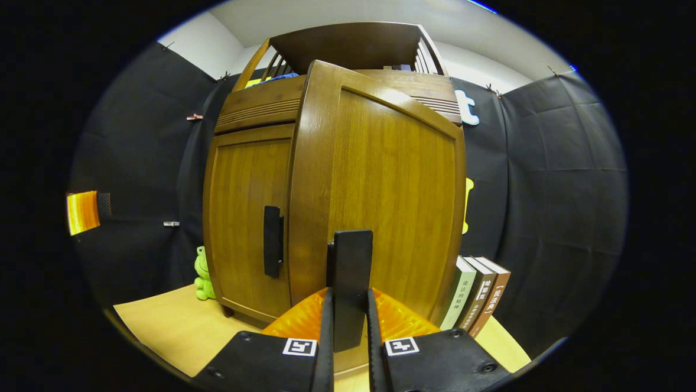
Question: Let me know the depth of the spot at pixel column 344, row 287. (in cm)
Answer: The depth of the spot at pixel column 344, row 287 is 12.1 centimeters.

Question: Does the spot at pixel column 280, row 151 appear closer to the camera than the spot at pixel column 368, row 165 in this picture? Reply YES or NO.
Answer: NO

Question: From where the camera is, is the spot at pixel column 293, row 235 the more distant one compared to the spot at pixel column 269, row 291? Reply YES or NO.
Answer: NO

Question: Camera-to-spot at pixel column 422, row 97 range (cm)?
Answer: The spot at pixel column 422, row 97 appears at a camera distance of 29.5 centimeters.

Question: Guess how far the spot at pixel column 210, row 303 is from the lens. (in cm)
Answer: The depth of the spot at pixel column 210, row 303 is 43.8 centimeters.

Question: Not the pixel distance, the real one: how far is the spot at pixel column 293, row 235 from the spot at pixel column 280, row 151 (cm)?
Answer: A string stretched from the spot at pixel column 293, row 235 to the spot at pixel column 280, row 151 would measure 26.5 centimeters.

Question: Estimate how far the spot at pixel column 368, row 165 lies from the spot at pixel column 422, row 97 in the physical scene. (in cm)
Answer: Taking depth into account, the spot at pixel column 422, row 97 and the spot at pixel column 368, row 165 are 25.4 centimeters apart.

